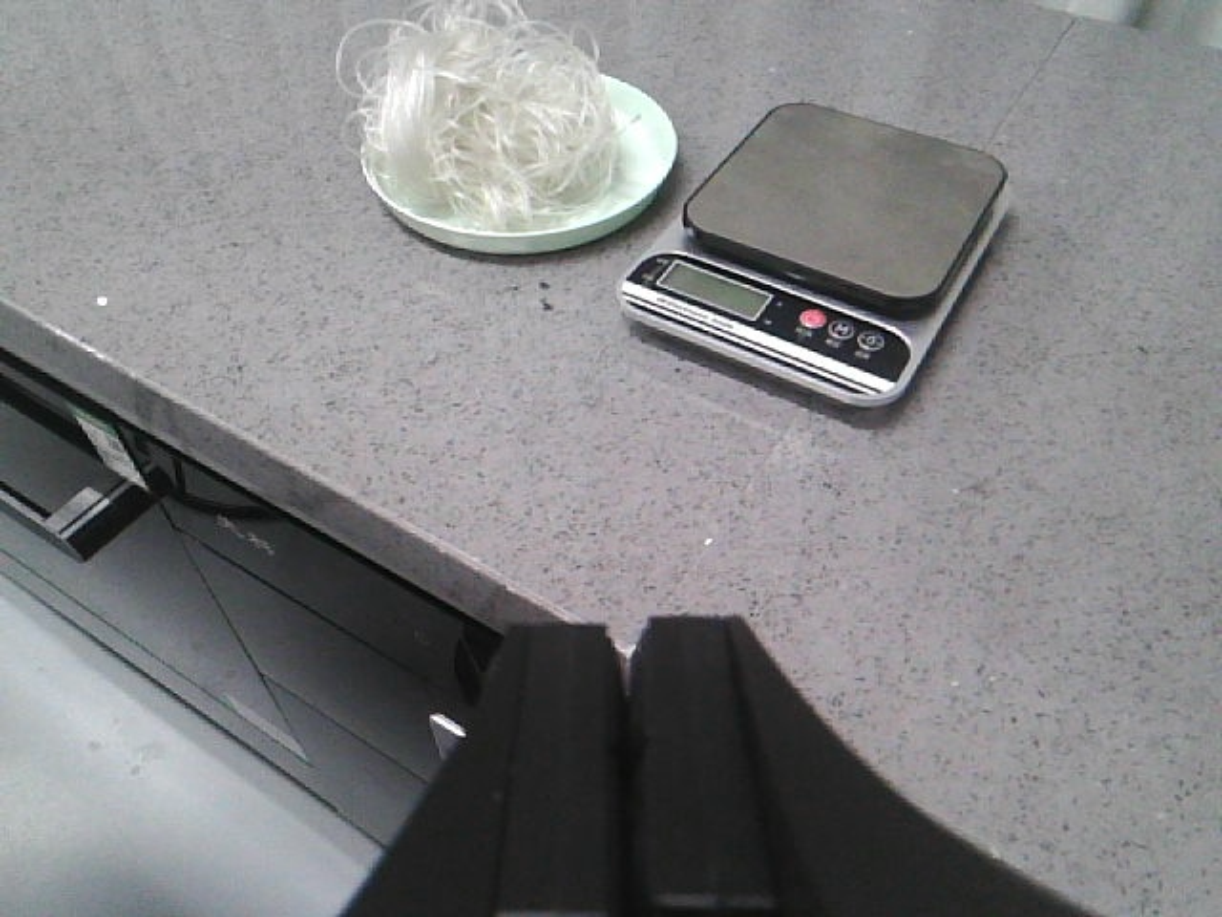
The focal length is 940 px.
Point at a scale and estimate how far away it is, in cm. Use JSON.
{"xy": [816, 262], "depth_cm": 45.4}
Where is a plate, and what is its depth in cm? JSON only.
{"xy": [646, 138], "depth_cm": 57.3}
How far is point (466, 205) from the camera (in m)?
0.513
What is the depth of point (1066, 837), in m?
0.310
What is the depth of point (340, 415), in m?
0.436
